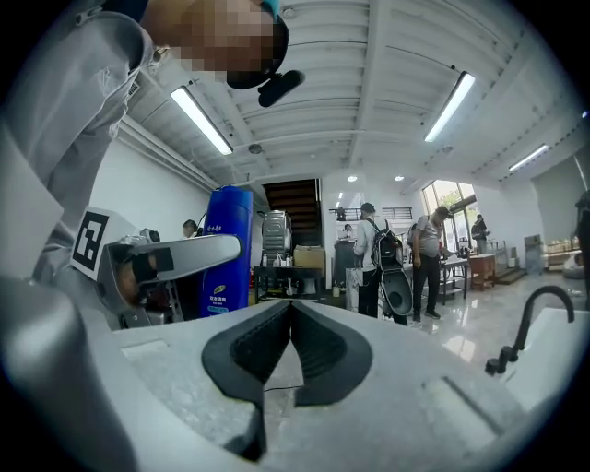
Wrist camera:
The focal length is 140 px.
Tell me which of the point at x=275, y=192 and the bottle at pixel x=227, y=278 sits nearer to the lens.
1. the bottle at pixel x=227, y=278
2. the point at x=275, y=192
1
please estimate depth for the point at x=383, y=256
1. 24in
2. 11in
3. 116in
4. 53in
4
the point at x=335, y=259 vs the point at x=212, y=303, which is further away
1. the point at x=335, y=259
2. the point at x=212, y=303
1
In this picture, how far from the camera is the point at x=312, y=291?
1. 56in
2. 97in
2
So is the point at x=219, y=224 further from the camera than 9in, would you say?
1. No
2. Yes
1
